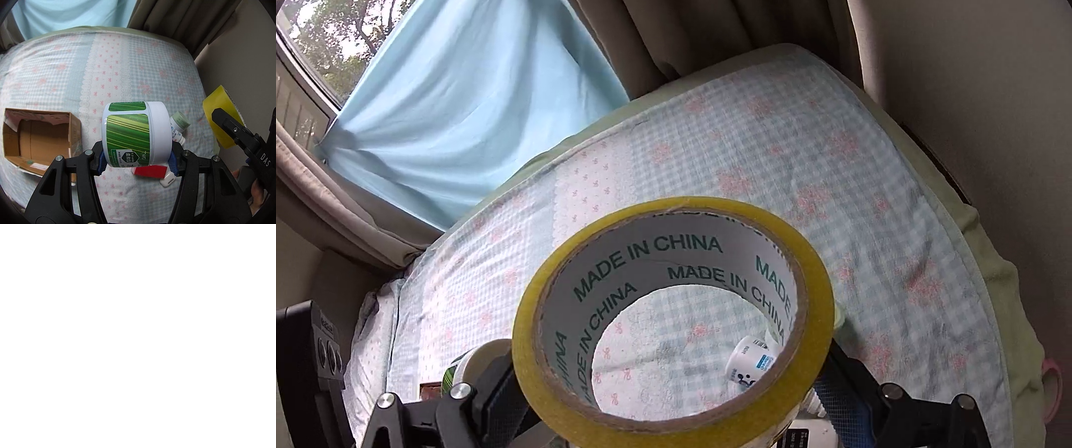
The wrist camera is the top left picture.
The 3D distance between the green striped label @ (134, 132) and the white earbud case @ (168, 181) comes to 33 centimeters.
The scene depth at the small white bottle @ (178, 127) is 32 centimeters.
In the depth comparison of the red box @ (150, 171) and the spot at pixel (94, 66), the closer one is the red box @ (150, 171).
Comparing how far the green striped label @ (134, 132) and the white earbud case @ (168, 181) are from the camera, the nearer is the green striped label.
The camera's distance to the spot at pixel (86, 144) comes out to 28 centimeters.
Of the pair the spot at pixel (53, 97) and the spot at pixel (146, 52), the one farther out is the spot at pixel (146, 52).
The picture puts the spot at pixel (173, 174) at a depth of 29 centimeters.
